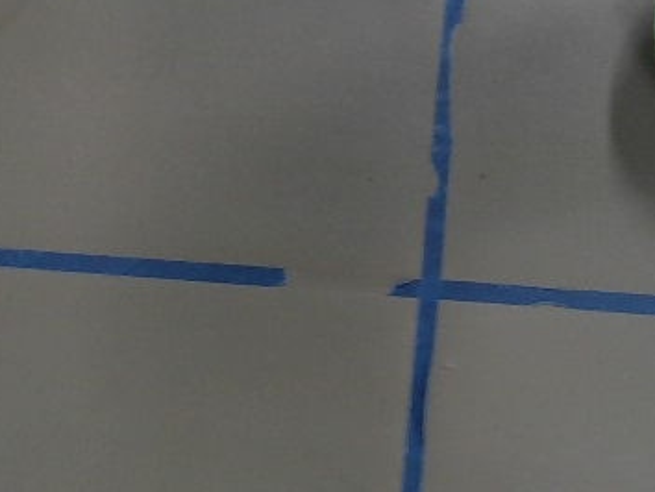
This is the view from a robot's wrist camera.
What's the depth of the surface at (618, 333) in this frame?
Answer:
0.405m
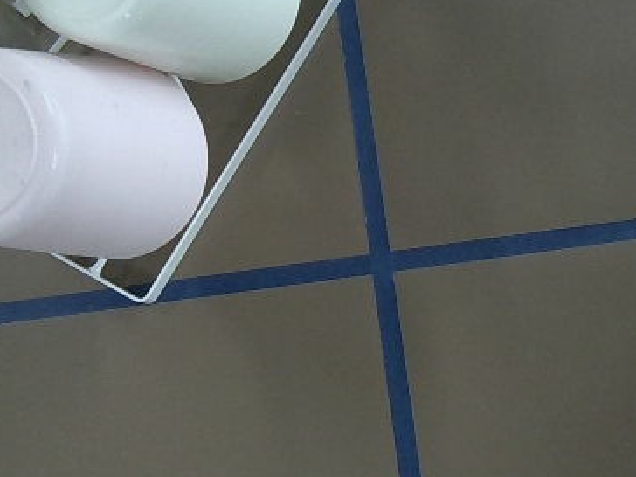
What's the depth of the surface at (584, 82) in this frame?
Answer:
0.395m
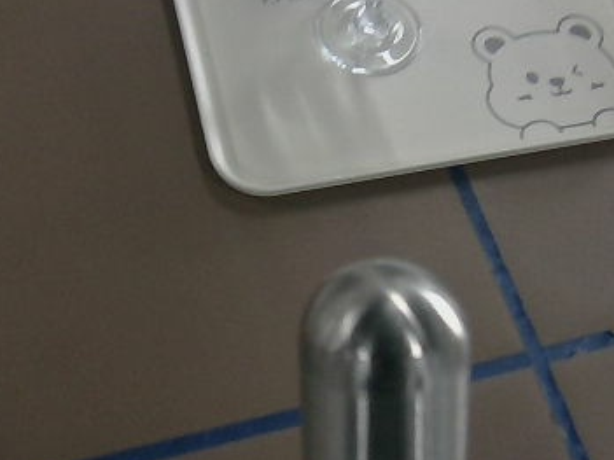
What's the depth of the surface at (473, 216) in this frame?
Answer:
0.507m
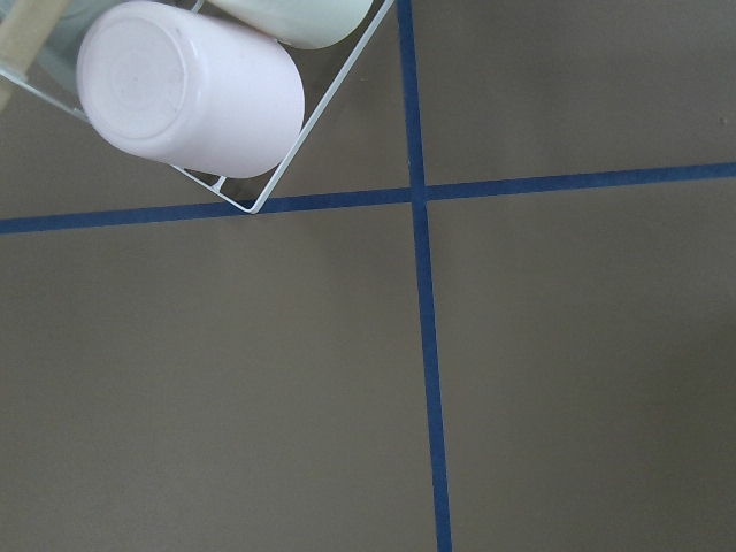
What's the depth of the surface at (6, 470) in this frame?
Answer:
0.372m
